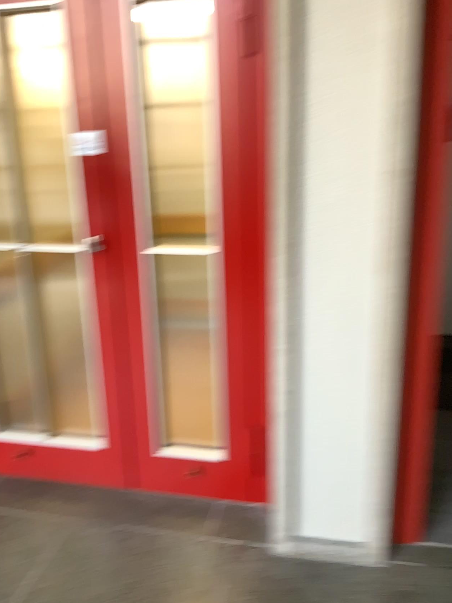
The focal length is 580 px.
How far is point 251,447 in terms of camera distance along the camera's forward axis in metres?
2.34

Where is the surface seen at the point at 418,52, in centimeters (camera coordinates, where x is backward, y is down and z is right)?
(-159, -69, 53)

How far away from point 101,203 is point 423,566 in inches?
69.3

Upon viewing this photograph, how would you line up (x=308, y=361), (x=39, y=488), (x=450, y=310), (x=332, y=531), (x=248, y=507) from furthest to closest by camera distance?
(x=450, y=310), (x=39, y=488), (x=248, y=507), (x=332, y=531), (x=308, y=361)

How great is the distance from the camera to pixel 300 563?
2081 millimetres

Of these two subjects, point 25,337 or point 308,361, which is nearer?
point 308,361

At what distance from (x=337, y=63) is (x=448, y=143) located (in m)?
0.43

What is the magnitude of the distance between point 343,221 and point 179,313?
2.62m

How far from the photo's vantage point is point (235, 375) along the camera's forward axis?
224cm

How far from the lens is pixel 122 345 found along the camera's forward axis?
233cm

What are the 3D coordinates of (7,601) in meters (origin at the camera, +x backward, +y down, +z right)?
(-1.94, 1.01, -0.73)

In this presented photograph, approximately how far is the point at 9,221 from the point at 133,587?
5.80 feet

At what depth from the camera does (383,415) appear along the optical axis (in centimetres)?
191

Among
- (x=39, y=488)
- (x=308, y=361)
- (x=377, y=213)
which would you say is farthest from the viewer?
(x=39, y=488)

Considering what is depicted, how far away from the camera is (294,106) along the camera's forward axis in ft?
5.50

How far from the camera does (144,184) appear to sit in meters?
2.14

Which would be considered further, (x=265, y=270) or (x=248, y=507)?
(x=248, y=507)

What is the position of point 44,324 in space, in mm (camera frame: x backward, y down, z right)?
(-2639, 103, -830)

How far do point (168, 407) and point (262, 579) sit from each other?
55.1 inches

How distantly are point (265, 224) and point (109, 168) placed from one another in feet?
2.01

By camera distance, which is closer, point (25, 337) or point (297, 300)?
point (297, 300)

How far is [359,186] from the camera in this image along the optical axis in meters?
1.74

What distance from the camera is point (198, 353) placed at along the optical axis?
380 centimetres
